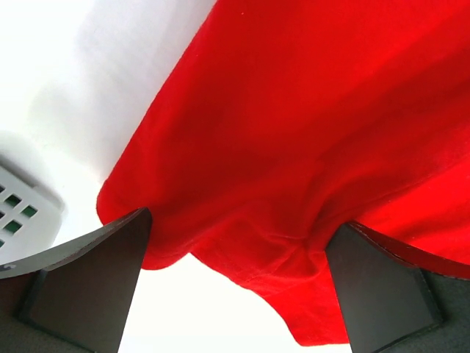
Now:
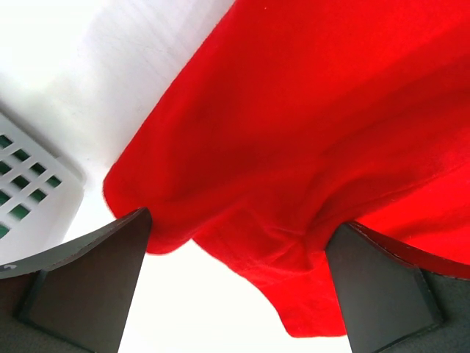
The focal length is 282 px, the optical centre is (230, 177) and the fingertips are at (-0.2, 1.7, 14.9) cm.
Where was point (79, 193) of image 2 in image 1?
[57, 221]
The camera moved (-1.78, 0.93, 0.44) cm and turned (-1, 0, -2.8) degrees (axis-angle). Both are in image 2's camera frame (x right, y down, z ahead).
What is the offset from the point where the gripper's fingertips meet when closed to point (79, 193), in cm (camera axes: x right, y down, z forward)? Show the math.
Same point in image 1: (57, 221)
Lens distortion: small
With the camera's turn undone = (57, 221) rotated by (1, 0, 2.8) degrees = (56, 208)
Shift in x = 56 - 79 = -23 px
Pixels from centre = 56 - 230 = -174 px
Depth = (focal length * move right - pixels from centre * move ahead) / shift = (282 * (-1.78) - (-174) * 0.44) / (-23) = (-501.96 - (-76.56)) / (-23) = -425.4 / (-23) = 18.5 cm
Right of the camera = (x - centre x) * depth / focal length = (79 - 230) * 18.5 / 282 = -9.9 cm
Down from the camera = (y - centre y) * depth / focal length = (193 - 177) * 18.5 / 282 = 1.0 cm
Offset = (right, down, depth) - fingertips = (-9.9, 1.0, 18.5) - (-0.2, 1.7, 14.9) = (-9.7, -0.7, 3.6) cm
Between the fingers? no
